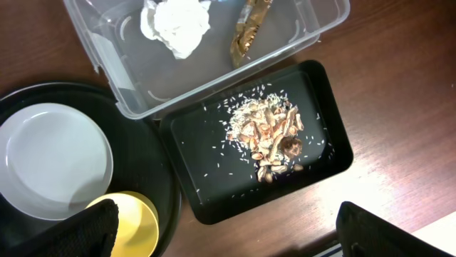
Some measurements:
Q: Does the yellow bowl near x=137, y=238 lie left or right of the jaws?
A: left
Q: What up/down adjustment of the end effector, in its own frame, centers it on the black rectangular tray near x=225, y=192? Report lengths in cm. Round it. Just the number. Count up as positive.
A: -19
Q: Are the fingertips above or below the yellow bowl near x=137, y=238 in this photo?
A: above
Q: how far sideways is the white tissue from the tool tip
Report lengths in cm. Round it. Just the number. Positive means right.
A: -7
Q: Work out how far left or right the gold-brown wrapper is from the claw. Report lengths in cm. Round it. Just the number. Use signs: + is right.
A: 2
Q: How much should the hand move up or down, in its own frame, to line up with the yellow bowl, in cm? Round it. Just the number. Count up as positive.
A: -26
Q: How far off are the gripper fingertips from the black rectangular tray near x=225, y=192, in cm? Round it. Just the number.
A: 31
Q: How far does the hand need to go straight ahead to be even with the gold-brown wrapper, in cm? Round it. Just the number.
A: 31
